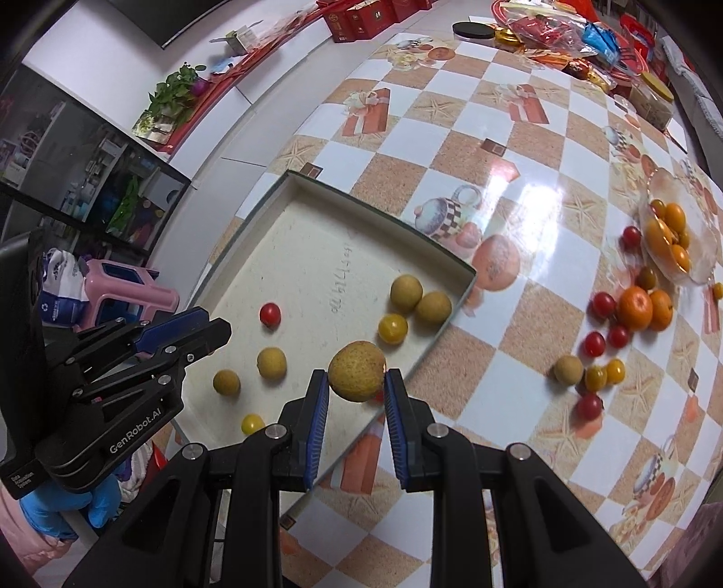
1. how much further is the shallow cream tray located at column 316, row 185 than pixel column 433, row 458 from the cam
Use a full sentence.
Measured from the camera, the shallow cream tray located at column 316, row 185 sits behind pixel column 433, row 458 by 17.7 cm.
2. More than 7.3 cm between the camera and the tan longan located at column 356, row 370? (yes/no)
Yes
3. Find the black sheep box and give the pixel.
I can't tell, because I don't see any black sheep box.
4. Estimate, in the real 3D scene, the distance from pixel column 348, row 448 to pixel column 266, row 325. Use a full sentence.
The distance separating pixel column 348, row 448 and pixel column 266, row 325 is roughly 12.9 cm.
